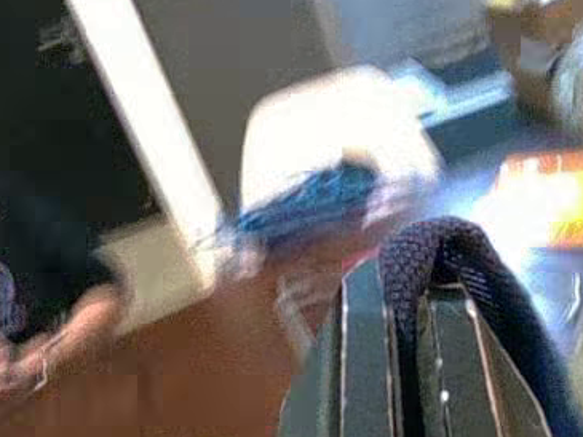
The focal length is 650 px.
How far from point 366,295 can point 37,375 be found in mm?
681

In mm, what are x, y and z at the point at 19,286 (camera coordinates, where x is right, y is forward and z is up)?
(-407, 1022, -101)

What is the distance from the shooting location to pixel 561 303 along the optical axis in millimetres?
446

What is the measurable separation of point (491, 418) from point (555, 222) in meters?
0.518

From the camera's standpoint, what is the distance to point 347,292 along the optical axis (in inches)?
3.49

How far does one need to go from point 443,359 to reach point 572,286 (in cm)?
42.8

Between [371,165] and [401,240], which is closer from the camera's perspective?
[401,240]

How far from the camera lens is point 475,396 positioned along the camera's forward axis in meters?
0.072

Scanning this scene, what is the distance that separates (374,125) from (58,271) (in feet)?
1.810

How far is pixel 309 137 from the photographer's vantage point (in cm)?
108.1

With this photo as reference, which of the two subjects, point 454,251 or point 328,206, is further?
point 328,206

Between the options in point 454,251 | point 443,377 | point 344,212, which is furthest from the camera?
point 344,212

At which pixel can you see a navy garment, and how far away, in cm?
(446, 249), 10.2 cm

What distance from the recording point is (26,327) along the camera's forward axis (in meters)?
1.022

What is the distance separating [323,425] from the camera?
7.2 cm

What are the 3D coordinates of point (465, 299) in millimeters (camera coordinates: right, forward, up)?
(24, 87, -11)

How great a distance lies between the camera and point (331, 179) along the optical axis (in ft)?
3.472

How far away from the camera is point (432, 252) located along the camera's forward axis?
0.099 meters
